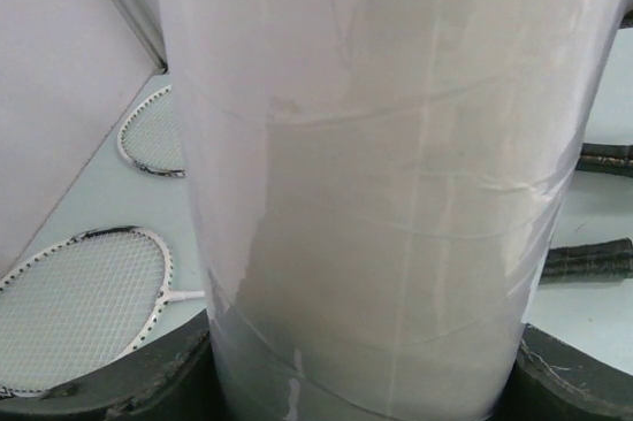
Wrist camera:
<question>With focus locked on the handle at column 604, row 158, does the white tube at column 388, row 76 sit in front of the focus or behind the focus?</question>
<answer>in front of the focus</answer>
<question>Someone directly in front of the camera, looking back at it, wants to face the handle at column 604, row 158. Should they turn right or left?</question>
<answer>left</answer>
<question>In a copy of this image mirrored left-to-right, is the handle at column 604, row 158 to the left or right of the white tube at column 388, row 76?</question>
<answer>left</answer>
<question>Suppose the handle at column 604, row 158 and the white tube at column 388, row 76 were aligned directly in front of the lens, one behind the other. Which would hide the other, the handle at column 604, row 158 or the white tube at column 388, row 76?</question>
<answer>the white tube</answer>
